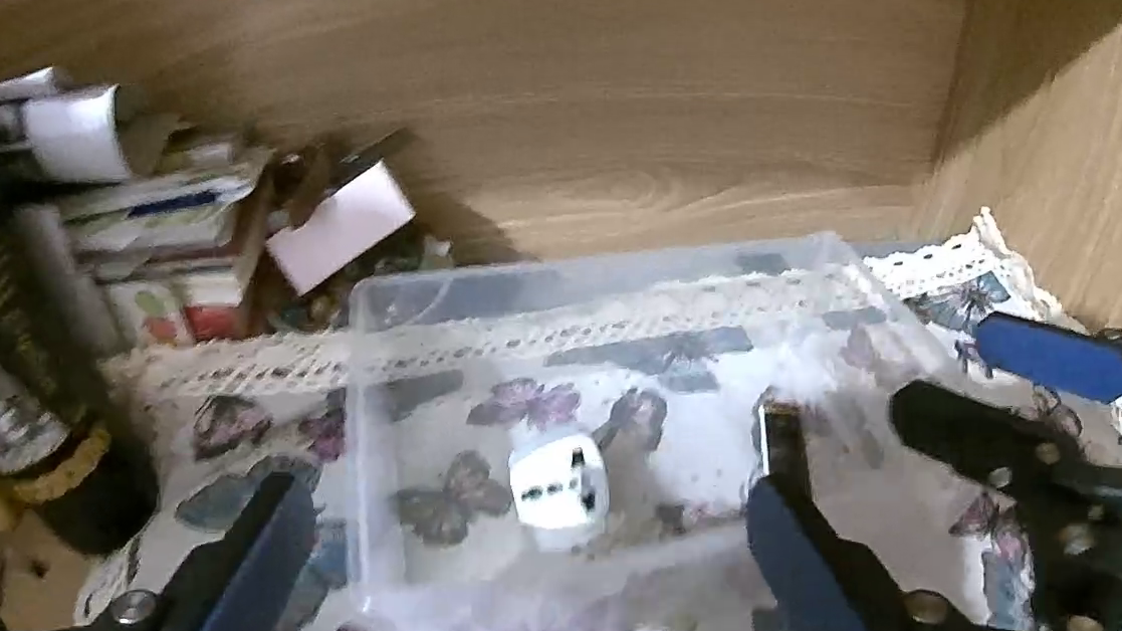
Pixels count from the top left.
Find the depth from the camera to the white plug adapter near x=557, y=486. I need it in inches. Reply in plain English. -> 9.4 inches or so.
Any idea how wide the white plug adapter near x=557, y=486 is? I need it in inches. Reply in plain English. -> 1.5 inches wide.
